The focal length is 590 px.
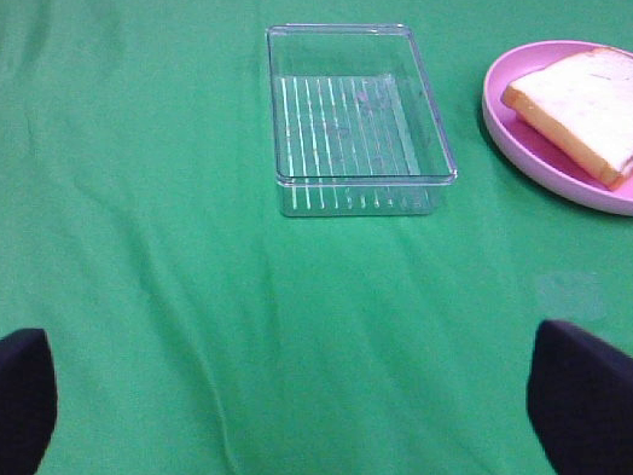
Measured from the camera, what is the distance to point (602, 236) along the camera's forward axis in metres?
0.479

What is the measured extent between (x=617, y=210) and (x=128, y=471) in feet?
1.295

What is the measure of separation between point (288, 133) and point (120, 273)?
0.624 feet

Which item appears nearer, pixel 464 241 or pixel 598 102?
pixel 464 241

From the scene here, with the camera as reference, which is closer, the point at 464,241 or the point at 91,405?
the point at 91,405

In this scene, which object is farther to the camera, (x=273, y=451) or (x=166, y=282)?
(x=166, y=282)

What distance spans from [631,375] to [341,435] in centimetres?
28.6

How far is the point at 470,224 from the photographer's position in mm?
474

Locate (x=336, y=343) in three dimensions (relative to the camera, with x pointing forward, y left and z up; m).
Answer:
(0.400, -0.013, -0.070)

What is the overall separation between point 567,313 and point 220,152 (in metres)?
0.291

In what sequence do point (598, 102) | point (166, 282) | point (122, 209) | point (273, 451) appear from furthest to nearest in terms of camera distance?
point (598, 102) → point (122, 209) → point (166, 282) → point (273, 451)

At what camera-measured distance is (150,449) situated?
349mm

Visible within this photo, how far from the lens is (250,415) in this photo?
36.6 cm

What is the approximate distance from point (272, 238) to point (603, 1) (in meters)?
0.516

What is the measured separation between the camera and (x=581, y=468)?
108mm

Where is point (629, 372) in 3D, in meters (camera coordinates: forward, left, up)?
(0.099, -0.049, -0.021)

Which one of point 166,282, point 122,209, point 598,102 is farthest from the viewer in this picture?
point 598,102

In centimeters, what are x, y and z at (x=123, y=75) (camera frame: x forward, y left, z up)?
(54.2, 17.9, 15.0)

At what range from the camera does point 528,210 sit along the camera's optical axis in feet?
1.601

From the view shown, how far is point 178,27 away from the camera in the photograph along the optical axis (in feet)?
1.949

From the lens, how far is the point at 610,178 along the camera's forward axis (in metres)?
0.495

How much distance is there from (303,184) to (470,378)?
0.172 metres

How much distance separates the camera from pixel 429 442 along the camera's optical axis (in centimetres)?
36.7
